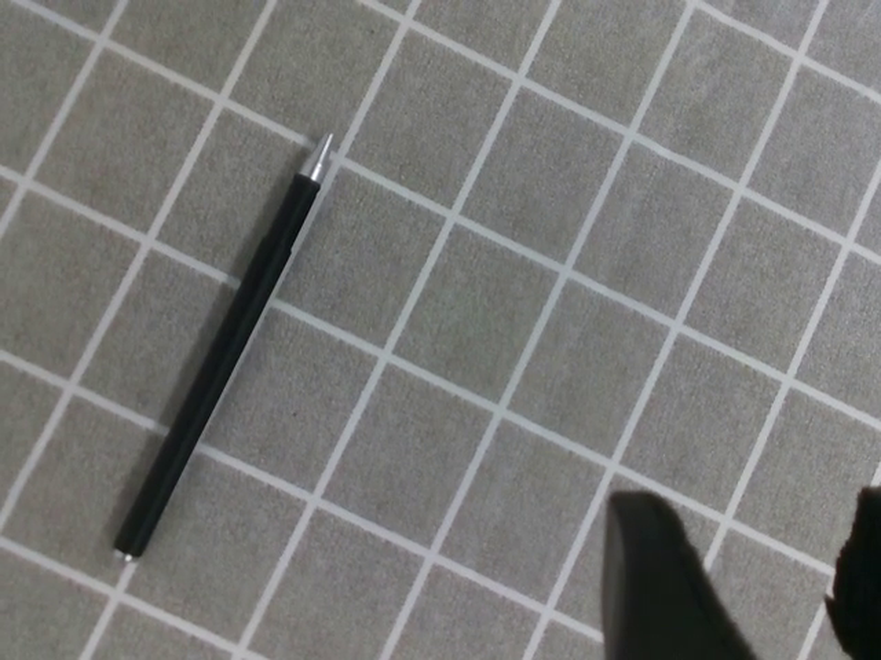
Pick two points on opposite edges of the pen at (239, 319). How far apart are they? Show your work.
True span ≈ 14.3 cm
Opposite edges: (121, 556), (333, 134)
Span in pixels = √((333 − 121)² + (556 − 134)²) = 472 px
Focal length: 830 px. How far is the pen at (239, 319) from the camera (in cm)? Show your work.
Distance from the camera = focal length × true span / span in pixels = 830 × 14.3 / 472 = 25.1 cm
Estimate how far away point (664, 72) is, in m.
0.272
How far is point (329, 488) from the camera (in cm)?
25.4
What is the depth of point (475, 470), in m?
0.257
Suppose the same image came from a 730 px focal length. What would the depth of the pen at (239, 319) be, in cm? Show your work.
Distance from the camera = focal length × true span / span in pixels = 730 × 14.3 / 472 = 22.1 cm
